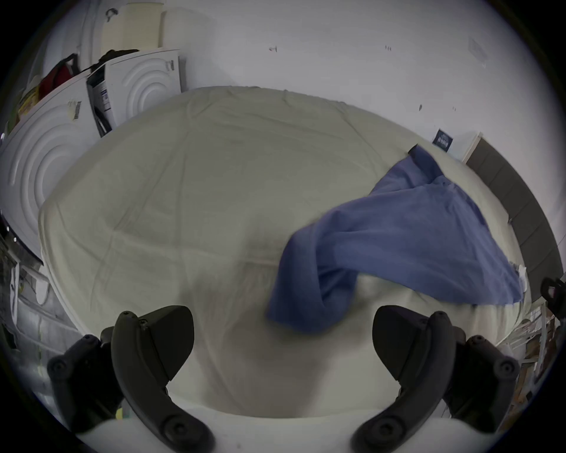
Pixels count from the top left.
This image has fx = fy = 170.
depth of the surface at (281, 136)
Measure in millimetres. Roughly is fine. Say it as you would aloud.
Two hundred ninety-five millimetres
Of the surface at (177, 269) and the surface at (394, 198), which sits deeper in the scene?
The surface at (394, 198)
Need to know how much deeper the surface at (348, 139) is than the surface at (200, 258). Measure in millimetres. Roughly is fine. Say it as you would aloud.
One hundred ninety-six millimetres
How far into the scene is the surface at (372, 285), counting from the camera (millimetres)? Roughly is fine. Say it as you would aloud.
One hundred forty-five millimetres
